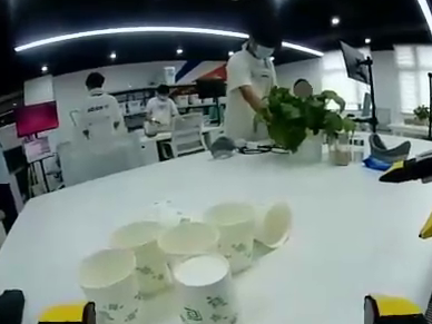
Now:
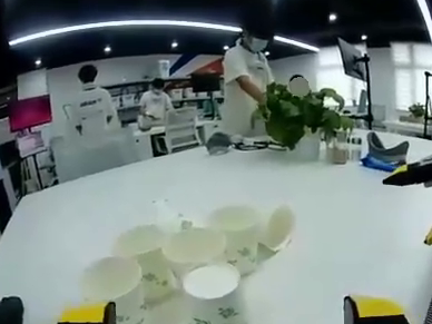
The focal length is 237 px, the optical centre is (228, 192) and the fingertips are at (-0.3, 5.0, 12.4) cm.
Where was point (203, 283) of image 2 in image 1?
[193, 272]
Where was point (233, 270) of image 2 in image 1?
[224, 260]
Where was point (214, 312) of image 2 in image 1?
[203, 301]
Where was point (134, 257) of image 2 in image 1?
[130, 249]
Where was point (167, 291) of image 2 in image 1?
[162, 285]
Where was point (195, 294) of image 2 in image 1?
[185, 282]
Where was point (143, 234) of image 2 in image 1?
[140, 229]
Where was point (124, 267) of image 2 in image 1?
[120, 257]
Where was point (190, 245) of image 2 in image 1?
[185, 237]
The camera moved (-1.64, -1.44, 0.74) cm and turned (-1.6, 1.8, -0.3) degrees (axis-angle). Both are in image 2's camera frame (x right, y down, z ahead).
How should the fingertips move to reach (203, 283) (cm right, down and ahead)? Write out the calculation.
In image 1: (193, 272)
Lens distortion: small
With the camera's turn undone = (193, 272) rotated by (1.6, -1.8, 0.3) degrees = (185, 265)
Shift in x = 185 − 203 = -18 px
Pixels from centre = 185 − 228 = -43 px
Depth = (focal length × move right − pixels from centre × move ahead) ÷ shift = (237 × (-1.64) − (-43) × 0.74) ÷ (-18) = (-388.68 − (-31.82)) ÷ (-18) = -356.86 ÷ (-18) = 19.8 cm
Right of the camera ≈ -2.2 cm
Down from the camera ≈ 8.1 cm
From the fingertips = (right, down, depth) − fingertips = (-2.2, 8.1, 19.8) − (-0.3, 5.0, 12.4) = (-1.9, 3.1, 7.4) cm
Would the fingertips close on that exact spot? no
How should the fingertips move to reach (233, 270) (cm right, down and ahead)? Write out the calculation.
In image 1: (224, 260)
Lens distortion: small
With the camera's turn undone = (224, 260) rotated by (1.6, -1.8, 0.3) degrees = (216, 253)
Shift in x = 216 − 233 = -17 px
Pixels from centre = 216 − 228 = -12 px
Depth = (focal length × move right − pixels from centre × move ahead) ÷ shift = (237 × (-1.64) − (-12) × 0.74) ÷ (-17) = (-388.68 − (-8.88)) ÷ (-17) = -379.8 ÷ (-17) = 22.3 cm
Right of the camera ≈ 0.5 cm
Down from the camera ≈ 7.6 cm
From the fingertips = (right, down, depth) − fingertips = (0.5, 7.6, 22.3) − (-0.3, 5.0, 12.4) = (0.8, 2.6, 9.9) cm
Would the fingertips close on that exact spot? no
